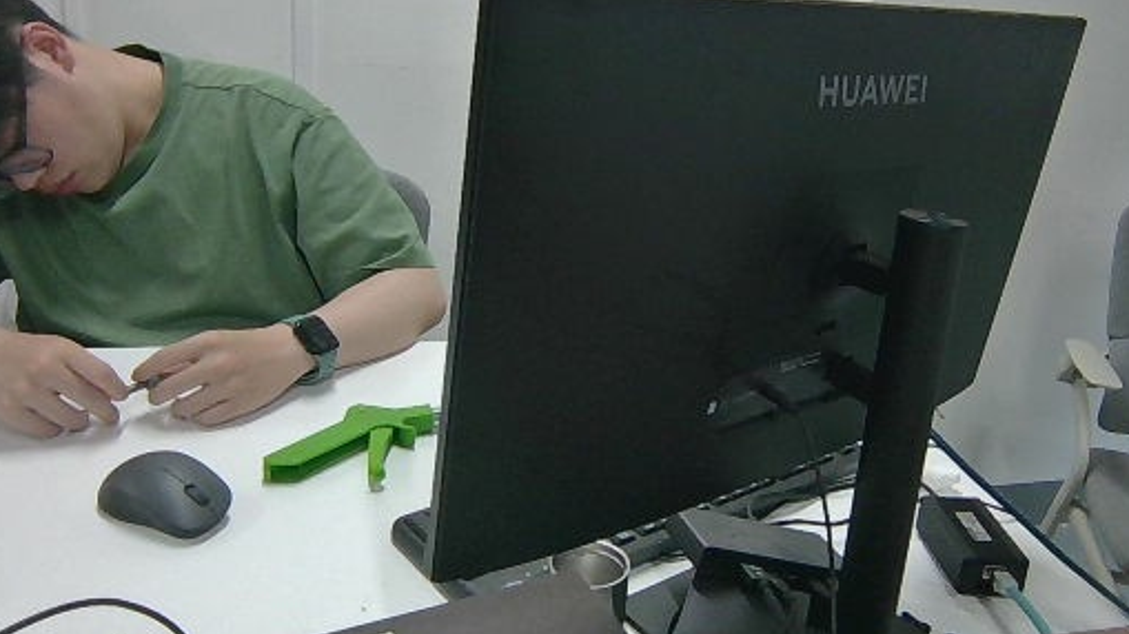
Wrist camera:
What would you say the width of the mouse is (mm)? The mouse: about 64 millimetres.
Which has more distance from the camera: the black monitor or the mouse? The mouse is the farther one.
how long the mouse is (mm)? 98 millimetres end to end.
